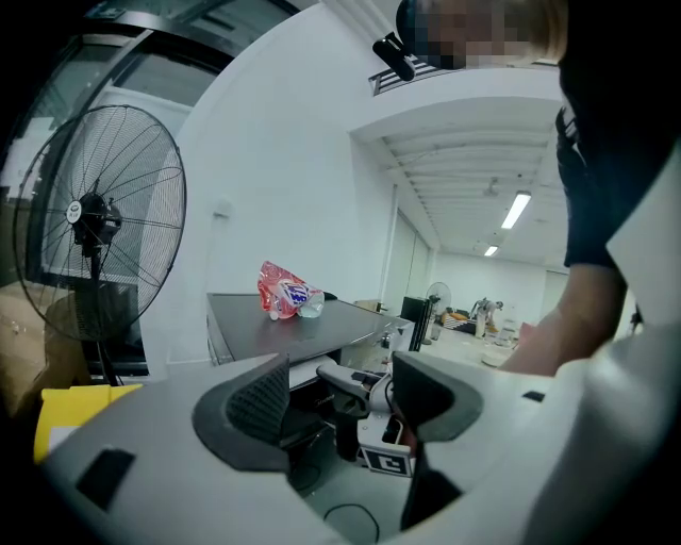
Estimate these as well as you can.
the surface at (x=459, y=211) camera range - 265.9 centimetres
pixel of the pouch - (x=285, y=291)
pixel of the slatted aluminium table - slatted aluminium table not visible
